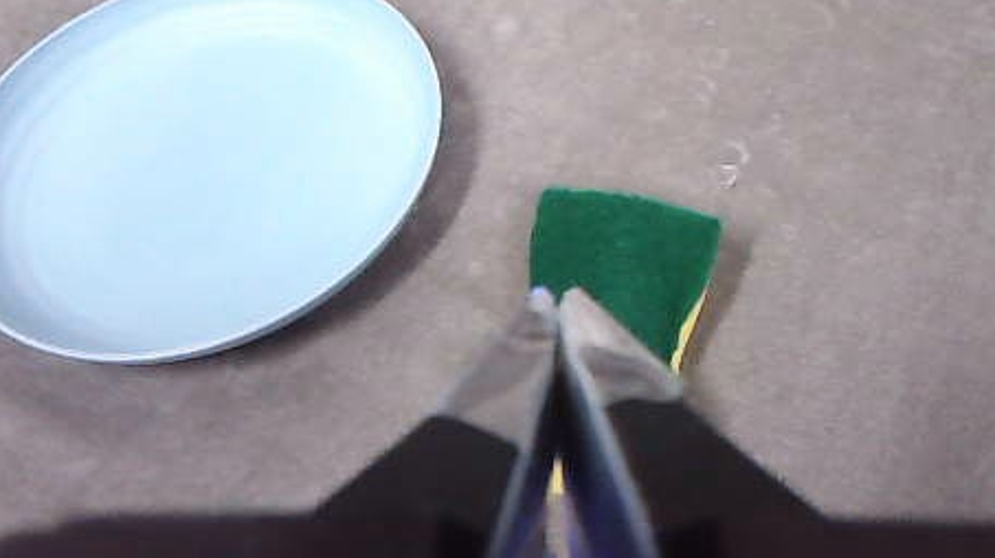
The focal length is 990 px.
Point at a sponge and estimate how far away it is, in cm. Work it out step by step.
Location: (642, 255)
Endpoints: (533, 246), (704, 295)
Size in the image = √((704 − 533)² + (295 − 246)²) = 178 px
Real size ≈ 6.3 cm
Depth = focal length × real size / size in the image = 990 × 6.3 / 178 = 35.0 cm
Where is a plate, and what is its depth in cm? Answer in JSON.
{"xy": [174, 179], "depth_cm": 41.7}
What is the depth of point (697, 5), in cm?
46.9
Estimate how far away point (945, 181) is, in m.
0.397
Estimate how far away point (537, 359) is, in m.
0.110
